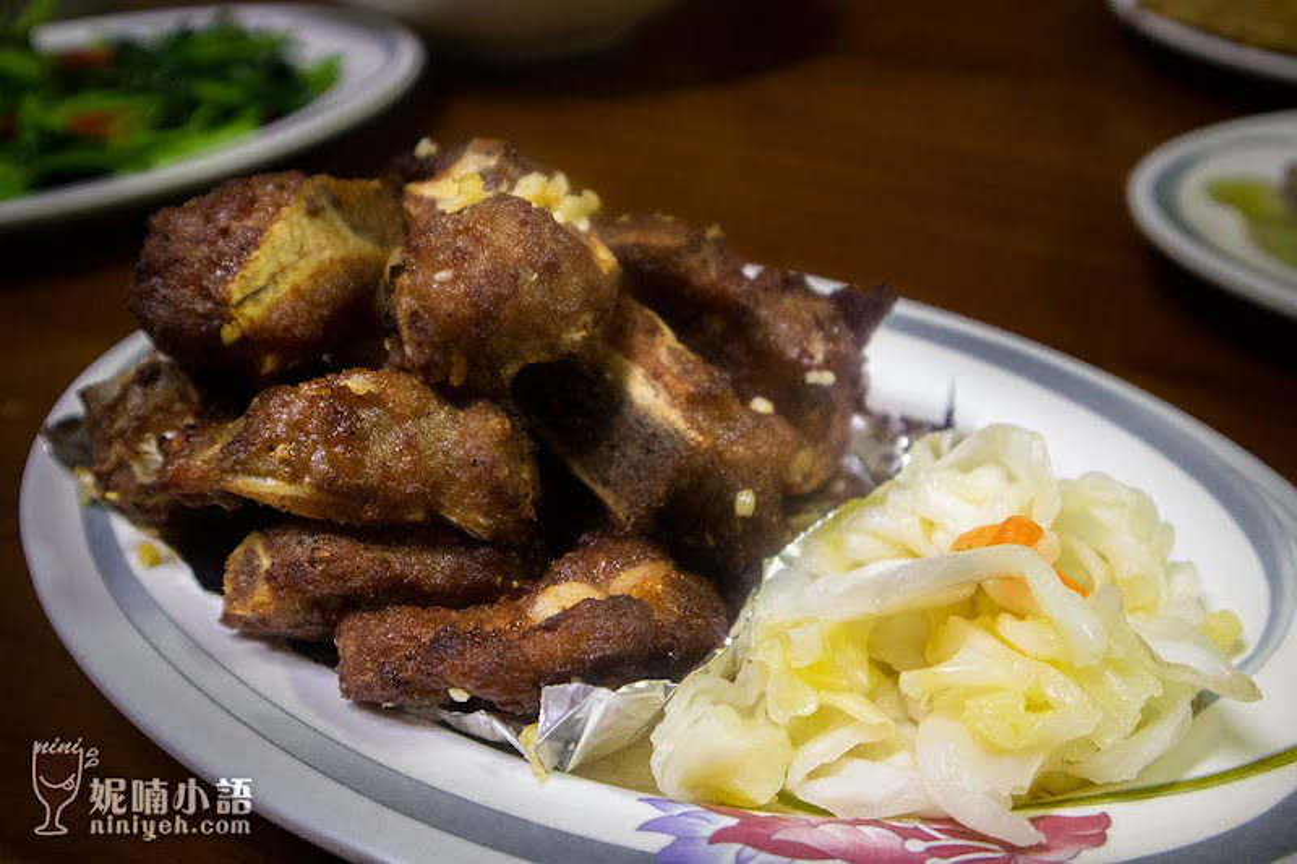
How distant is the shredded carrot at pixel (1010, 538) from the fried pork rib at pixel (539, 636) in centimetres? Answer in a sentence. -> The 3D distance between the fried pork rib at pixel (539, 636) and the shredded carrot at pixel (1010, 538) comes to 8.2 centimetres.
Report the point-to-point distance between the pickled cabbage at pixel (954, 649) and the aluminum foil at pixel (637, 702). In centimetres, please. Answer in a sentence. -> The distance of the pickled cabbage at pixel (954, 649) from the aluminum foil at pixel (637, 702) is about 5.2 centimetres.
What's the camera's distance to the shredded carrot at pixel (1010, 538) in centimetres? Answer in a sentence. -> The estimated depth of the shredded carrot at pixel (1010, 538) from the camera is 25.3 centimetres.
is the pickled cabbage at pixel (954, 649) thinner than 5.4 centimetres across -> no
